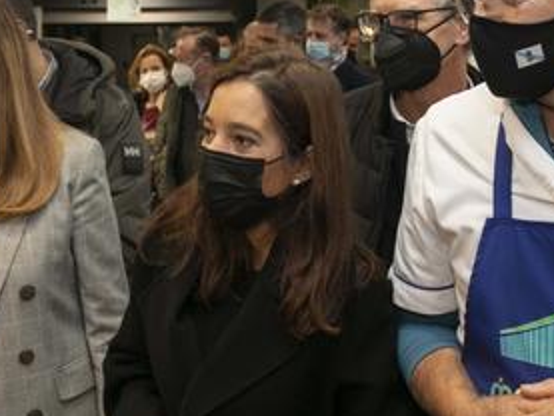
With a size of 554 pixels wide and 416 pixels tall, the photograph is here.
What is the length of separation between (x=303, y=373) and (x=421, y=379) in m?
0.19

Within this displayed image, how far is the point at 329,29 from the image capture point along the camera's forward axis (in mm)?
4858

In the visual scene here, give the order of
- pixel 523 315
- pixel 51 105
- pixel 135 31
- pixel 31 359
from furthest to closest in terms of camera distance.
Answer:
1. pixel 135 31
2. pixel 51 105
3. pixel 31 359
4. pixel 523 315

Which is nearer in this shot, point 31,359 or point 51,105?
point 31,359

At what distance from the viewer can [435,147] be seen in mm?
1691

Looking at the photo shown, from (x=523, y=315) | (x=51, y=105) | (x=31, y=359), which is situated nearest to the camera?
(x=523, y=315)

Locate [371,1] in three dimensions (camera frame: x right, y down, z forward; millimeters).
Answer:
(232, -510, 2617)

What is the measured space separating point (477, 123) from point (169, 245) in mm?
568

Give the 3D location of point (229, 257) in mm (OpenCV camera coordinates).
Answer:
(-82, 84, 1774)

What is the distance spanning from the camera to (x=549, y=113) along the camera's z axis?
5.32 feet

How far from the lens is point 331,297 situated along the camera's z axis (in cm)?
167

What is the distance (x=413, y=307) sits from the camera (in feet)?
5.66

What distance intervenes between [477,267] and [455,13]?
1.04m

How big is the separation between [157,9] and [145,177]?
1595 centimetres

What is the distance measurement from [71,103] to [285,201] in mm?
1297

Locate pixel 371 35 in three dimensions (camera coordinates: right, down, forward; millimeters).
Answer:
(235, -431, 2644)

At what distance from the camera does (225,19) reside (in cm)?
1858

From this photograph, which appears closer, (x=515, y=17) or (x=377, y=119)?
(x=515, y=17)

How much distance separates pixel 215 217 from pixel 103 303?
553 millimetres

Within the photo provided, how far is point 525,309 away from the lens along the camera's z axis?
1526 mm

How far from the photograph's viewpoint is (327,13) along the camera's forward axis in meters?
4.88

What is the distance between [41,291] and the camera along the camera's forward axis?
2.14 meters

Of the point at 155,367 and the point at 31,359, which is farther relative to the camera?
the point at 31,359
